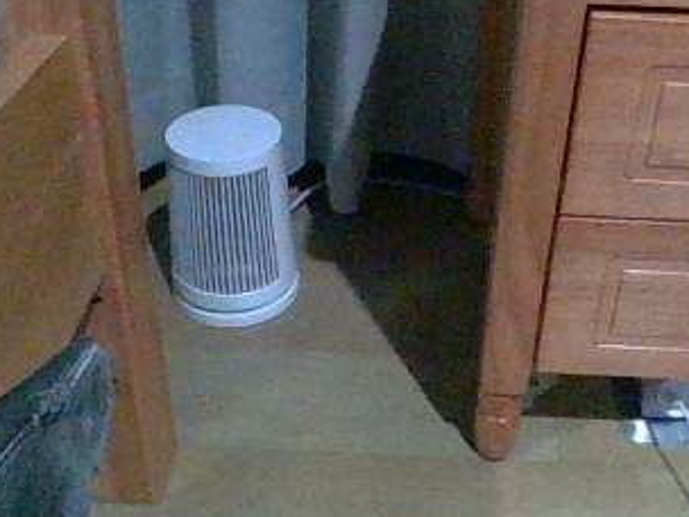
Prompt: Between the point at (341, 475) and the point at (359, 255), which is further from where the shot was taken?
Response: The point at (359, 255).

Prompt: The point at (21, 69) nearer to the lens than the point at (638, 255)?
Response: Yes.

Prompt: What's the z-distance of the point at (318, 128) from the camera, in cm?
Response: About 101.6 centimeters.

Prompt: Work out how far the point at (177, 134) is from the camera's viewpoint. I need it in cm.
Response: About 87.2 centimeters.

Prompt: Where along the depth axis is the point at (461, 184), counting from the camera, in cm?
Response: About 112.0 centimeters.

